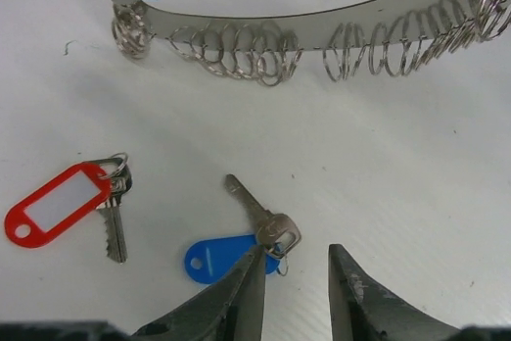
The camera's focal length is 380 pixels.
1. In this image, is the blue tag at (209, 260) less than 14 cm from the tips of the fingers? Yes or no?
yes
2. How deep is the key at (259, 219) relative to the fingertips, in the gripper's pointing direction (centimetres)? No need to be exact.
around 4 cm
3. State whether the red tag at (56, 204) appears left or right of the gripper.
left
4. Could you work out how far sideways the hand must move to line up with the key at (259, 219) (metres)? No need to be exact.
0.02 m left
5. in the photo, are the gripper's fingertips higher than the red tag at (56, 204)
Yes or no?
no
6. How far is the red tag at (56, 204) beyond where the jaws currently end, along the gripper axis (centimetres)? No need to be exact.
around 3 cm
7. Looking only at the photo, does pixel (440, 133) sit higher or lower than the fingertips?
higher
